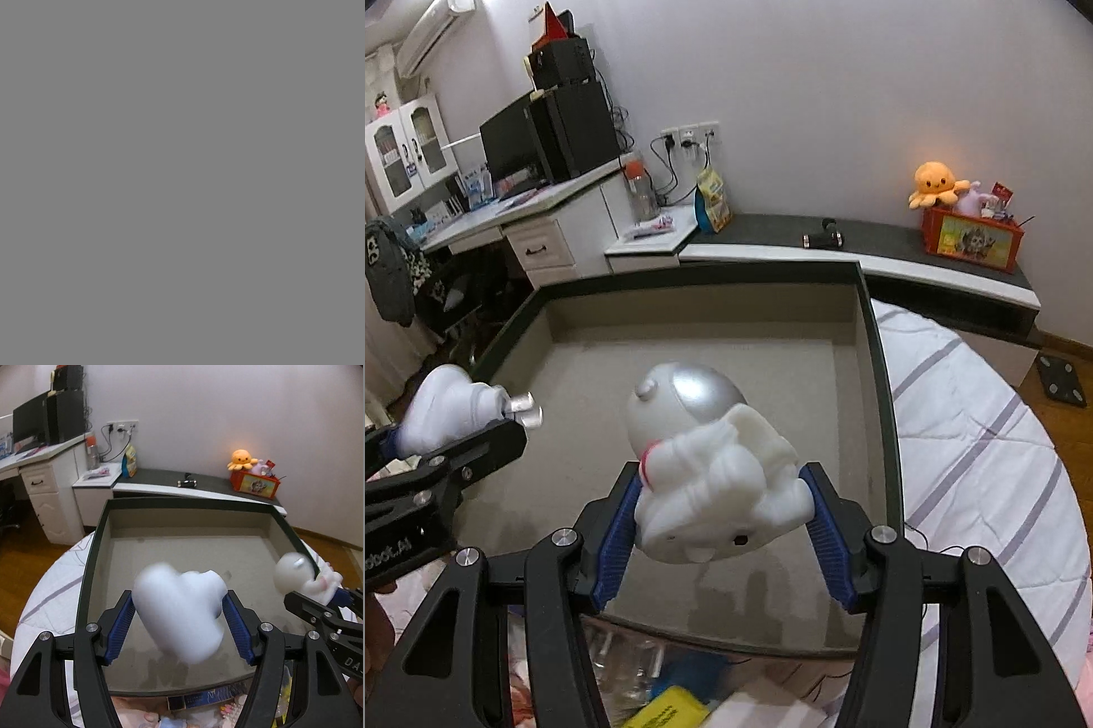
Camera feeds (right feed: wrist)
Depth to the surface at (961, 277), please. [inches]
Its depth is about 32.2 in.

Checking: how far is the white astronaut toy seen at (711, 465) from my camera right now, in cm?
Somewhere near 8.0 cm.

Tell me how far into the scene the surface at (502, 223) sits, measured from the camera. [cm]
Looks like 99.5 cm.

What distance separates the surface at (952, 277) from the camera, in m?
It's 0.824 m away.

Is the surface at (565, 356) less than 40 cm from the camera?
Yes

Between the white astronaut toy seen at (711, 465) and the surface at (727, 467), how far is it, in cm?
I'd say 0.4 cm.

